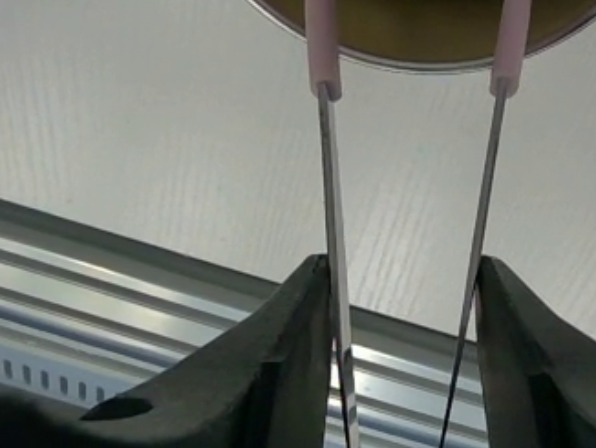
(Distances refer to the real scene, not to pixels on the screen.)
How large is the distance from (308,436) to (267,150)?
0.19m

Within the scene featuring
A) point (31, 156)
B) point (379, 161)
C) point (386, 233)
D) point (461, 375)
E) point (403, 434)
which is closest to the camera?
point (379, 161)

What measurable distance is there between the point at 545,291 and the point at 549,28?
16.7 centimetres

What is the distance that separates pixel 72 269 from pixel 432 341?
17.7 centimetres

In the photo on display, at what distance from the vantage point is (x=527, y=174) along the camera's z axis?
26.3cm

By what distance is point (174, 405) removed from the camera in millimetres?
79

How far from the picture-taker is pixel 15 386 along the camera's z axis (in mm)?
453

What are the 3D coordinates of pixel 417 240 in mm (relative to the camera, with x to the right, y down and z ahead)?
(51, 7, 300)

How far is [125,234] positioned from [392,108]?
14.7 cm

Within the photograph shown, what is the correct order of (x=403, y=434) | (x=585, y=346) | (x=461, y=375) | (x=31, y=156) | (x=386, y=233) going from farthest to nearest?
(x=403, y=434) > (x=461, y=375) > (x=31, y=156) > (x=386, y=233) > (x=585, y=346)

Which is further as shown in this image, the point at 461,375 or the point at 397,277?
the point at 461,375

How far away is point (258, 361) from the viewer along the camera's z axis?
9.3 cm

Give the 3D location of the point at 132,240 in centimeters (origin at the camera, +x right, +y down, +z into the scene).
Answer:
(-7.5, 0.7, 34.7)

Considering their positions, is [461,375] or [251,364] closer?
[251,364]

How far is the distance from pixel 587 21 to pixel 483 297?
0.07 meters

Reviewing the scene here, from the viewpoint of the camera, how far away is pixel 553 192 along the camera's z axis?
0.27 meters

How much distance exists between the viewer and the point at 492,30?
0.576 ft

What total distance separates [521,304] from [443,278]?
0.20 m

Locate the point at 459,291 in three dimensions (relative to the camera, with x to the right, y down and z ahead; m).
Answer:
(0.072, 0.030, 0.314)

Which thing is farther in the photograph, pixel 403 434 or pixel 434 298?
pixel 403 434

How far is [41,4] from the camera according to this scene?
0.27 m

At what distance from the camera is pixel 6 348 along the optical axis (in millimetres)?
427

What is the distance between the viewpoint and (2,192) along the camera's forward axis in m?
0.34
